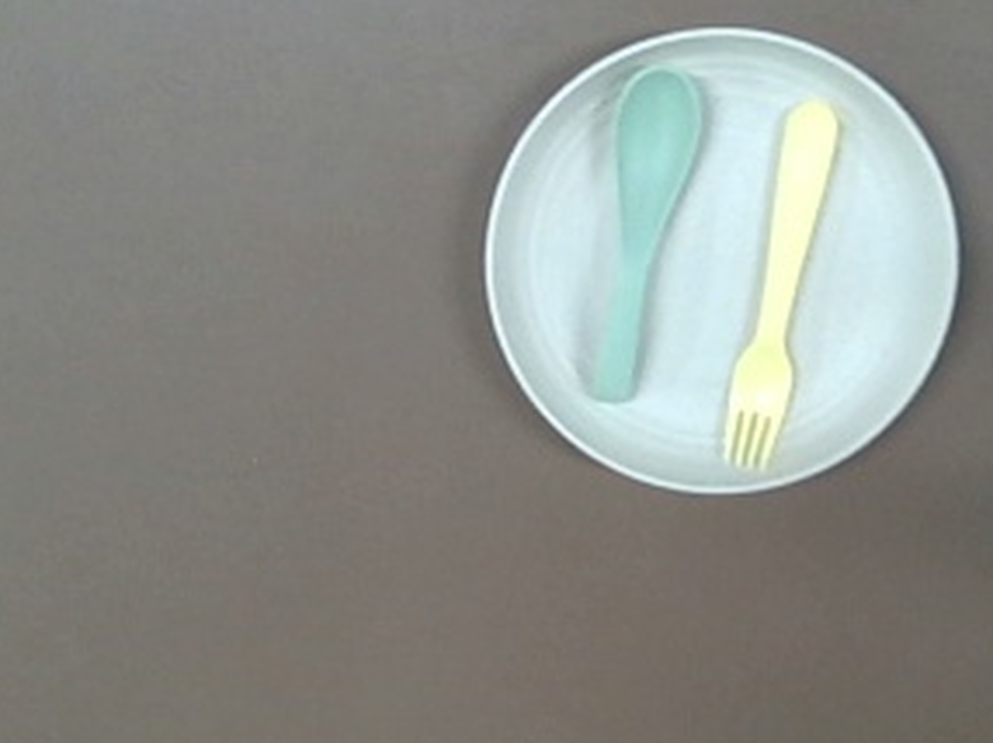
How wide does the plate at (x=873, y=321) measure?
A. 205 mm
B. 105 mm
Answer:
A.
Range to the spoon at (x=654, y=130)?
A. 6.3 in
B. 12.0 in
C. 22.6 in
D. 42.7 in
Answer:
C.
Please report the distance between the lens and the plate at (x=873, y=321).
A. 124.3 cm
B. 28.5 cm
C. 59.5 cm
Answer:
C.
